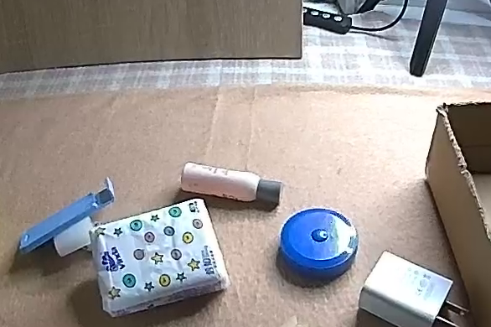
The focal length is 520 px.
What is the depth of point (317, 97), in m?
0.443
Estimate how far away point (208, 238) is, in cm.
30.2
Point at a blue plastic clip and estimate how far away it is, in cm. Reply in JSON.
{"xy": [61, 215], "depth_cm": 33.4}
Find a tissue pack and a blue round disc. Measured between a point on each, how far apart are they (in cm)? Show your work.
Tissue pack: at (158, 260), depth ≈ 29.4 cm
Blue round disc: at (317, 244), depth ≈ 32.2 cm
Difference in the image plane ≈ 9.4 cm
Depth difference = 32.2 − 29.4 = 2.8 cm
Total distance = √(difference in the image plane² + depth difference²) = √(9.4² + 2.8²) = 9.8 cm
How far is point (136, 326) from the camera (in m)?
0.298
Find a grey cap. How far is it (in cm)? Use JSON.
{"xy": [269, 194], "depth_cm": 35.5}
